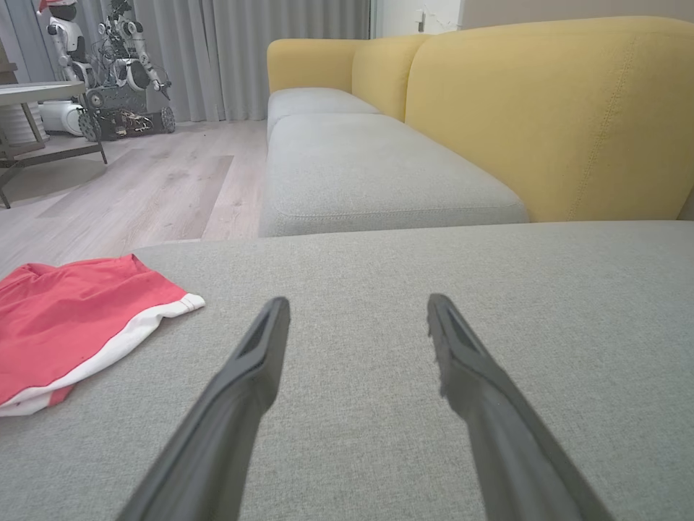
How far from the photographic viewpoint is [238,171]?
206.9 centimetres

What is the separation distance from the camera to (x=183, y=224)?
142.2 centimetres

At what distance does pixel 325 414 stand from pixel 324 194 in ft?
1.72

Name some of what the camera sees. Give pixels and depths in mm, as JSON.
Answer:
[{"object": "shorts", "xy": [37, 325], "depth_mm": 316}]

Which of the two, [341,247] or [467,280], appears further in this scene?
[341,247]

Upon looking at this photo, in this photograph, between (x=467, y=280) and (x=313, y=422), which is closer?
(x=313, y=422)

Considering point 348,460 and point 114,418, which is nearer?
point 348,460

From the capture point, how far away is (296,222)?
667 mm

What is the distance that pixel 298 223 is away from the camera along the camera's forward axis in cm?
66.6

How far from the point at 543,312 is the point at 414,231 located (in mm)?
229

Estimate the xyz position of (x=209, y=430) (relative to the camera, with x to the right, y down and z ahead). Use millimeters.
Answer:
(-25, 31, 63)

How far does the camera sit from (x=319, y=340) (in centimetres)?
30.7

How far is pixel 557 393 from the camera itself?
0.26m

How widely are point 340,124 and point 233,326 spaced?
42.88 inches

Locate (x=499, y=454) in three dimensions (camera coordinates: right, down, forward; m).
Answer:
(0.027, 0.034, 0.060)

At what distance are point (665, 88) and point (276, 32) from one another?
344.7 cm

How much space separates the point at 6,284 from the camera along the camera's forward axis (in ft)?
1.16

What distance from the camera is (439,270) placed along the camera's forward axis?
1.312 ft
